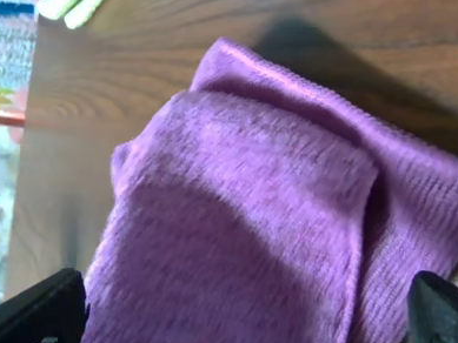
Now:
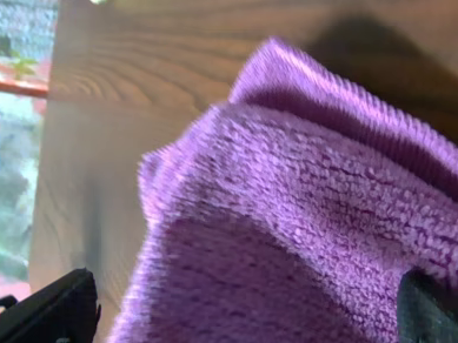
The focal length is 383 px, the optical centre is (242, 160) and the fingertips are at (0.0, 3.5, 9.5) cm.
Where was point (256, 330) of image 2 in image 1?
[209, 268]
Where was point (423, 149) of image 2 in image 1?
[331, 109]
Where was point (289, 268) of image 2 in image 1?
[232, 219]
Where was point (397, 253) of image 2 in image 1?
[309, 185]
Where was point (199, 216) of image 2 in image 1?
[157, 182]
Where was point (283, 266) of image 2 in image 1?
[227, 217]
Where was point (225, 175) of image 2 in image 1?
[178, 146]
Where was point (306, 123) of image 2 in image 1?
[244, 99]
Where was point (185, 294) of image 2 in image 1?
[146, 243]
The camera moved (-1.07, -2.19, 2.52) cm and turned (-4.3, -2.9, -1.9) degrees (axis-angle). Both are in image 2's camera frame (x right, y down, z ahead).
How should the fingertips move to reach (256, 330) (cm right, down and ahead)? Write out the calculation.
Same point in image 1: (209, 268)
Lens distortion: small
With the camera's turn undone = (209, 268) rotated by (4.3, 2.9, 1.9) degrees = (226, 236)
Shift in y = 236 - 330 = -94 px
Pixels from centre = 236 - 160 = 76 px
Depth = (focal length * move down - pixels from centre * move ahead) / shift = (383 * (-2.19) - 76 * 2.52) / (-94) = (-838.77 - 191.52) / (-94) = -1030.29 / (-94) = 11.0 cm
Right of the camera = (x - centre x) * depth / focal length = (256 - 242) * 11.0 / 383 = 0.4 cm
Down from the camera = (y - centre y) * depth / focal length = (330 - 160) * 11.0 / 383 = 4.9 cm
Offset = (right, down, depth) - fingertips = (0.4, 4.9, 11.0) - (0.0, 3.5, 9.5) = (0.4, 1.4, 1.5) cm
Between the fingers? no
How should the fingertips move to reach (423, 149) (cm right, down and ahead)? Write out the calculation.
Same point in image 1: (331, 109)
Lens distortion: small
With the camera's turn undone = (331, 109) rotated by (4.3, 2.9, 1.9) degrees = (355, 82)
Shift in x = 355 - 423 = -68 px
Pixels from centre = 355 - 242 = 113 px
Depth = (focal length * move right - pixels from centre * move ahead) / shift = (383 * (-1.07) - 113 * 2.52) / (-68) = (-409.81 - 284.76) / (-68) = -694.57 / (-68) = 10.2 cm
Right of the camera = (x - centre x) * depth / focal length = (423 - 242) * 10.2 / 383 = 4.8 cm
Down from the camera = (y - centre y) * depth / focal length = (149 - 160) * 10.2 / 383 = -0.3 cm
Offset = (right, down, depth) - fingertips = (4.8, -0.3, 10.2) - (0.0, 3.5, 9.5) = (4.8, -3.8, 0.7) cm
Between the fingers? no
